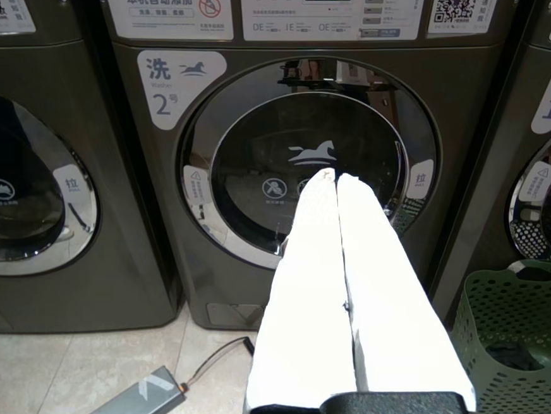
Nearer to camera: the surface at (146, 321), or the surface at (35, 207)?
surface at (35, 207)
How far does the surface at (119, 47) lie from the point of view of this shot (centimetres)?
69.7
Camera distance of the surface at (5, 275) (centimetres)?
105.3
